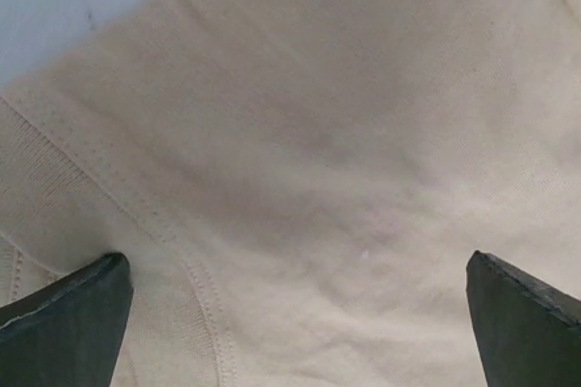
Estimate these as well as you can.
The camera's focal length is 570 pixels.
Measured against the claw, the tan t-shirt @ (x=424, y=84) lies right.
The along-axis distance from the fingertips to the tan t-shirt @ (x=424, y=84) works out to 0.047 m.
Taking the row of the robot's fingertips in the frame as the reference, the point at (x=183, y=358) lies below it.
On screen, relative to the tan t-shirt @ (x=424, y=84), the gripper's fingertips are lower.
